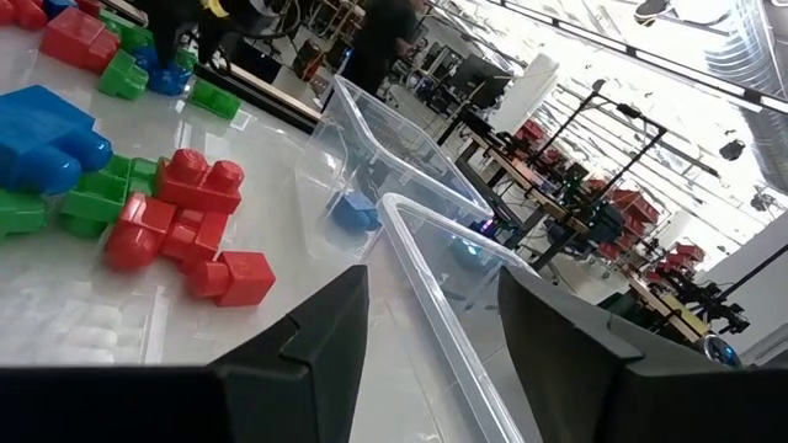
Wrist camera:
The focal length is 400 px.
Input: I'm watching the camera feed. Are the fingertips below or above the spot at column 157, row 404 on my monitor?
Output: The fingertips appear above the spot at column 157, row 404 in the photo.
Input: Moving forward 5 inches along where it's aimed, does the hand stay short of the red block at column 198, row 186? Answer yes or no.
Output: Yes
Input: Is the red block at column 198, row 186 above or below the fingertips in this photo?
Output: In the photo, the red block at column 198, row 186 is above the fingertips.
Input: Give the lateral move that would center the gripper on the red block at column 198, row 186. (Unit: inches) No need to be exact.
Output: 7 inches to the left to line up with the red block at column 198, row 186.
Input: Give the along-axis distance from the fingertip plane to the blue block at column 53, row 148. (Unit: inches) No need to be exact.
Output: Approximately 6 inches.
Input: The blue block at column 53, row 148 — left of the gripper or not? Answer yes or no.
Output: Yes
